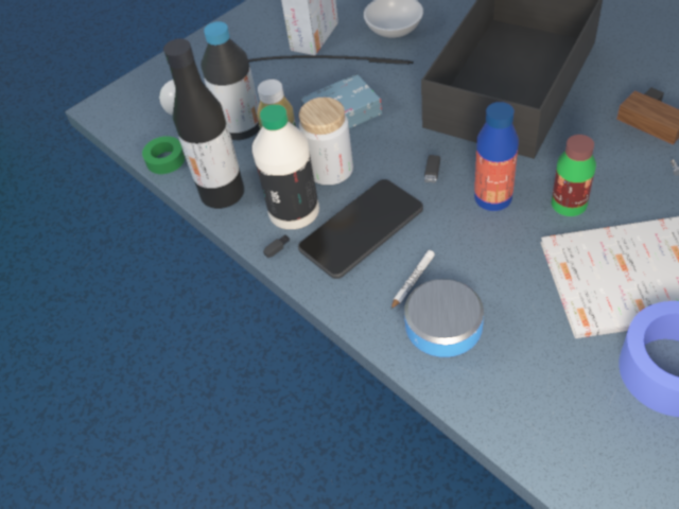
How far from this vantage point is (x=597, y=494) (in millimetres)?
741

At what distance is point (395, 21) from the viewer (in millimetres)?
1227

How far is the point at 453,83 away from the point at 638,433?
0.562 m

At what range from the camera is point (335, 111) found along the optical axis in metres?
0.959

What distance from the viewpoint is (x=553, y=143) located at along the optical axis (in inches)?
40.72

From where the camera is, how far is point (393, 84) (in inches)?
44.91

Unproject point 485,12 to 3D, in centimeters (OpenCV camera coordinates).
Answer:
(21.4, -35.6, 115.8)

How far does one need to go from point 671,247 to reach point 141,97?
765 millimetres

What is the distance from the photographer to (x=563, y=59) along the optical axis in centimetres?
113.3

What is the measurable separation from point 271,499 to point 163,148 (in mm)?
773

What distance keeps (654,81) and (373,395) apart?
0.859m

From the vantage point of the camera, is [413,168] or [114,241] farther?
[114,241]

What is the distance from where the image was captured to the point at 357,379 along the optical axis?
5.522ft

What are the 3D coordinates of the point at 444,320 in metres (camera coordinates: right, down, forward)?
(0.111, 0.070, 0.838)

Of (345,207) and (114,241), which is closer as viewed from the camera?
(345,207)

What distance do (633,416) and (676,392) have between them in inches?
2.14

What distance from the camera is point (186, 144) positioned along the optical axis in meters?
0.939

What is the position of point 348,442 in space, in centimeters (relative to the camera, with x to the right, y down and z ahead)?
(1.8, 38.1, 159.4)

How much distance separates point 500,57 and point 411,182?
0.906 feet

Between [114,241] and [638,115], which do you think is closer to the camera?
[638,115]

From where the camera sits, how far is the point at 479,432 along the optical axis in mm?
792
